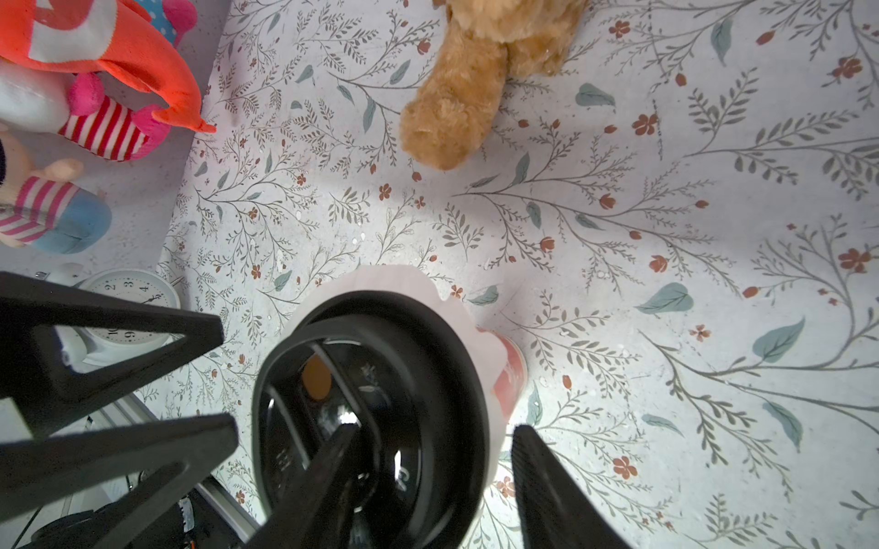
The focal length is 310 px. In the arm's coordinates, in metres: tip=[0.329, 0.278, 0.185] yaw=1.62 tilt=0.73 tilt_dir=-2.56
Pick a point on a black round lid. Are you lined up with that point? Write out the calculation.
Black round lid: pixel (373, 364)
Where the gripper would land if lowered vertically: (437, 444)
Offset right in the image ≈ -0.022 m
Offset up in the image ≈ 0.022 m
Image right, in the arm's axes = (cos(yaw), sin(yaw)) = (cos(1.62), sin(1.62)) = (-0.049, 0.999)
Image up, in the arm's axes = (-sin(yaw), cos(yaw)) = (-0.999, -0.049)
Move = offset right * image right + offset up * image up = -0.022 * (-0.049, 0.999) + 0.022 * (-0.999, -0.049) = (-0.021, -0.023) m
Target = tip + move = (0.329, 0.278) + (-0.021, -0.023) = (0.308, 0.255) m
Distance to move = sqrt((-0.021)^2 + (-0.023)^2) = 0.031 m
Lined up (within 0.02 m)? 0.031 >= 0.02, so no
